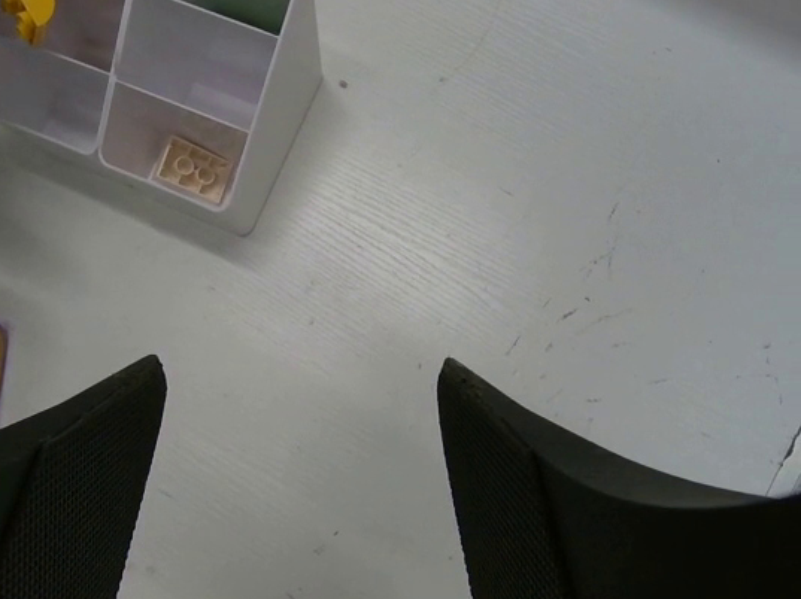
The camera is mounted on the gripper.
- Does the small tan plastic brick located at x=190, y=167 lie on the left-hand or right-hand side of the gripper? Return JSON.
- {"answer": "left"}
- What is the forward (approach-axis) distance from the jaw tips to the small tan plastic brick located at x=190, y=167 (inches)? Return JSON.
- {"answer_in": 10}
